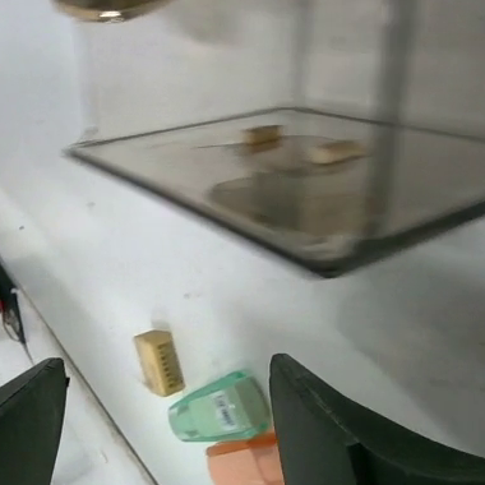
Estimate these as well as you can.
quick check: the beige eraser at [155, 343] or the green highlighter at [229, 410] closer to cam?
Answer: the green highlighter
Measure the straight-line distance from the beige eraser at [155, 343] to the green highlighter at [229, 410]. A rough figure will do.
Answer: 7 centimetres
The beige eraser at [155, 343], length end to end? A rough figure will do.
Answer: 4 centimetres
